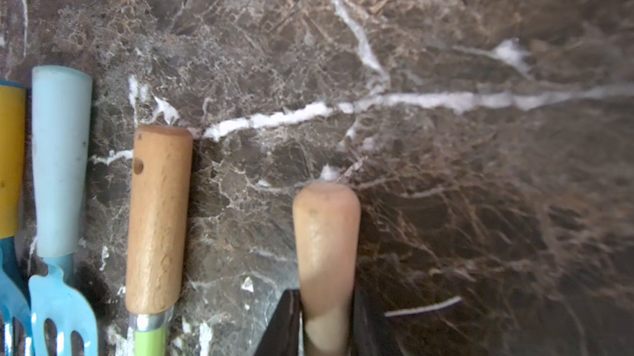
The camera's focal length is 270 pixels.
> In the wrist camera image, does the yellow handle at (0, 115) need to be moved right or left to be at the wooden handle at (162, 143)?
right
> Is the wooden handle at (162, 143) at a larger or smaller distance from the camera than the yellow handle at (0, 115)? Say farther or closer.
closer
